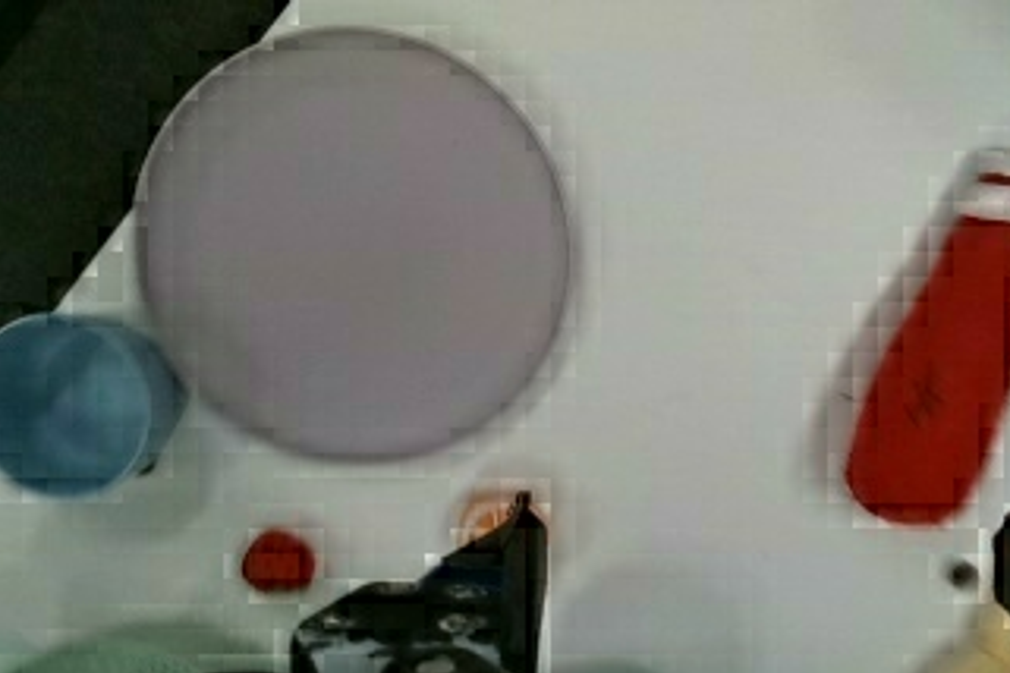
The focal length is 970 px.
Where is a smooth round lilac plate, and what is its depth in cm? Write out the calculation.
Pixel: (353, 215)
Endpoints: (140, 243), (567, 243)
Span in pixels = 567 - 140 = 427 px
Real span ≈ 22.3 cm
Depth = focal length * real span / span in pixels = 970 * 22.3 / 427 = 50.7 cm
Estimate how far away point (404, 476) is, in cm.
52.0
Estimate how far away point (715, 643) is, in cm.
51.7
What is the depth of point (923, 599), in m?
0.521
